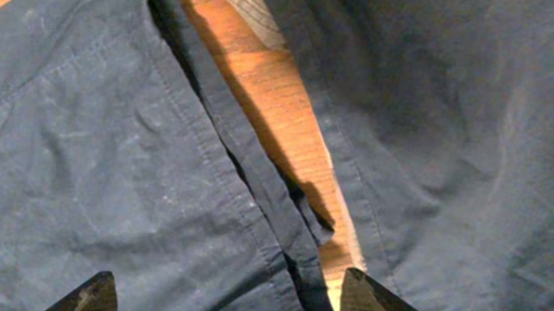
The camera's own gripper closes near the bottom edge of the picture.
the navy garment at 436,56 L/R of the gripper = Right
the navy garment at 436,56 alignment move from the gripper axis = Right: 4 inches, up: 2 inches
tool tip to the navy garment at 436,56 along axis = 4 inches
